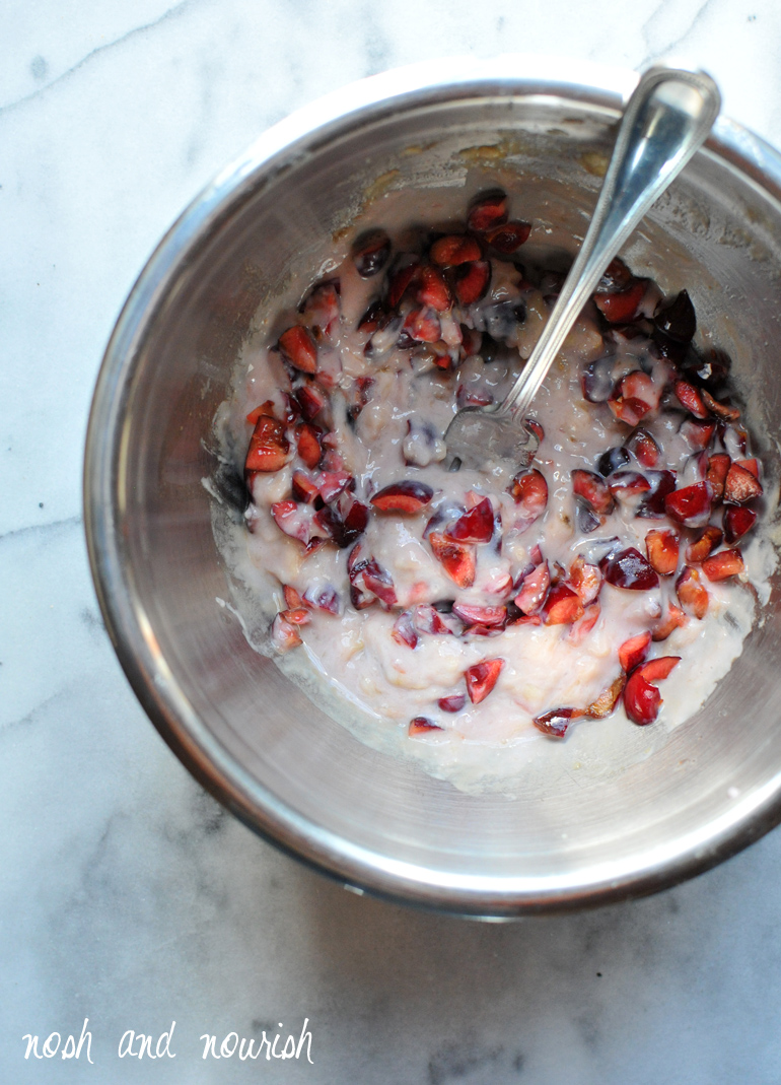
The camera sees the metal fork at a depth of 14.1 inches.
